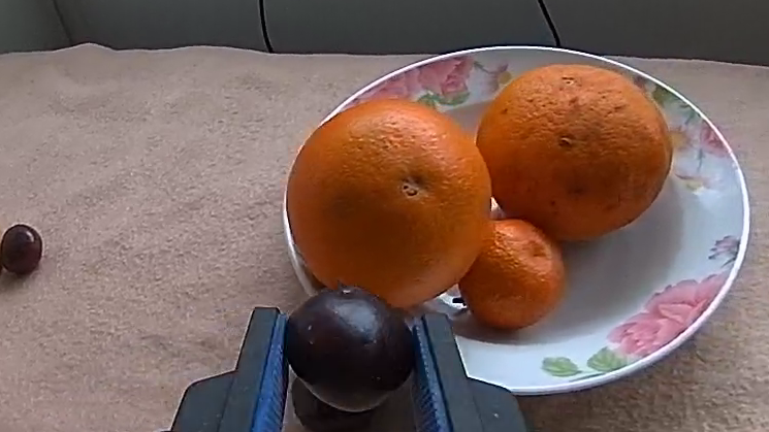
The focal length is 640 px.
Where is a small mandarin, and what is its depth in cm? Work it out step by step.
Pixel: (511, 274)
Edges: (490, 329), (540, 231)
Span in the image = √((540 - 490)² + (329 - 231)²) = 110 px
True span ≈ 3.7 cm
Distance from the camera = focal length × true span / span in the image = 640 × 3.7 / 110 = 21.5 cm
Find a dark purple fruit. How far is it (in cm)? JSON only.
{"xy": [349, 350], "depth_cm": 11.1}
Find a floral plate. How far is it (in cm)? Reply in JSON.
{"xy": [700, 303], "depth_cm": 17.6}
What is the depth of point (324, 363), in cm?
11.1
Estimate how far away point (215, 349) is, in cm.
23.5
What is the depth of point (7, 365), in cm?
24.0
